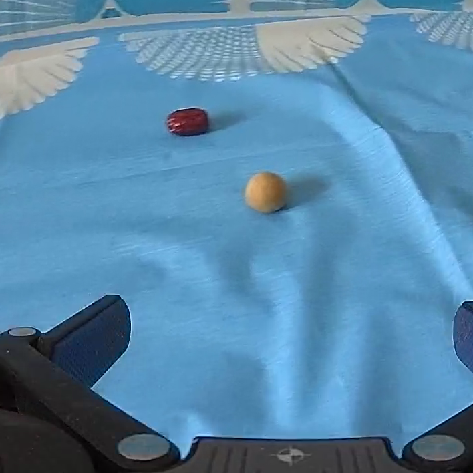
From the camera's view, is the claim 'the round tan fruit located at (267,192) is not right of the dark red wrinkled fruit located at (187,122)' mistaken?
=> Yes
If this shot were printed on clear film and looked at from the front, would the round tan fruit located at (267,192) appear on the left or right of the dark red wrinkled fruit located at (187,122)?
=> Right
